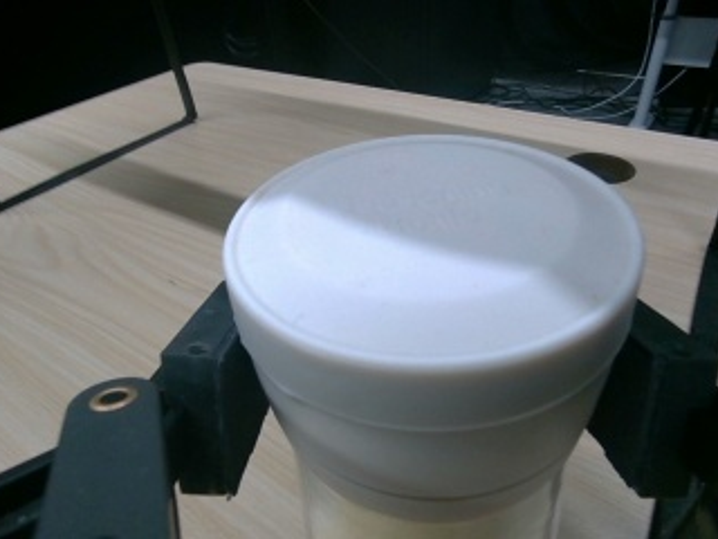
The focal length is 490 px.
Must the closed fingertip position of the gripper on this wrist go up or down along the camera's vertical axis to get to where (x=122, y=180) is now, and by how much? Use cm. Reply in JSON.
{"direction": "up", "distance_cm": 6.4}

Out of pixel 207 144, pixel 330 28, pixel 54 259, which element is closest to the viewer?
pixel 54 259

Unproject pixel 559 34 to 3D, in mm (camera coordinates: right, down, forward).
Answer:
(864, -1007, 2061)

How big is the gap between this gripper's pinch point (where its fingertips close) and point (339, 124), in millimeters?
264

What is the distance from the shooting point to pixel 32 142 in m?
0.37

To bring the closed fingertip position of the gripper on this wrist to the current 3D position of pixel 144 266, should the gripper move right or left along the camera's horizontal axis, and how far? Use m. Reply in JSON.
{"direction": "left", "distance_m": 0.111}

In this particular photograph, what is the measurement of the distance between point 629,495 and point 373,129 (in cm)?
27.0

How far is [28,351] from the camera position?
0.19 meters

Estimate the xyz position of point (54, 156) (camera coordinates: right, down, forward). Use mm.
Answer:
(-215, -80, 349)

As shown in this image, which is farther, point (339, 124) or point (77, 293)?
point (339, 124)

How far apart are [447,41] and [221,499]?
2.18 meters

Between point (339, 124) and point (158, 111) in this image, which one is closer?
point (339, 124)

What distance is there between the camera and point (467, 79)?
2234mm

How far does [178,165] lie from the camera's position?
318mm

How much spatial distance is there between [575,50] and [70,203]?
7.382 feet

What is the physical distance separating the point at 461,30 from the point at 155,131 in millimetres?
2009

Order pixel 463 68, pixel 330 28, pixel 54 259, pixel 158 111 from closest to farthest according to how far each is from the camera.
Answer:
1. pixel 54 259
2. pixel 158 111
3. pixel 330 28
4. pixel 463 68

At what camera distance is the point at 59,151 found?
0.36 m

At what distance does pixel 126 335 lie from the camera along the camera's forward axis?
19.1cm

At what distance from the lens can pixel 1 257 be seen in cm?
24.7

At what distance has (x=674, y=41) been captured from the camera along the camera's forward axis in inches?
61.87

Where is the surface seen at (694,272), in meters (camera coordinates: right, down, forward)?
(0.134, 0.001, 0.189)

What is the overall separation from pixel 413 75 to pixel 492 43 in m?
0.57

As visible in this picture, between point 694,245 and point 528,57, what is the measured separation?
2296mm

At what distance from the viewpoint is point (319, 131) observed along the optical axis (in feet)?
1.12

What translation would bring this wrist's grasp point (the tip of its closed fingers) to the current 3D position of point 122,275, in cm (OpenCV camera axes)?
(-11.9, -0.6, 11.2)
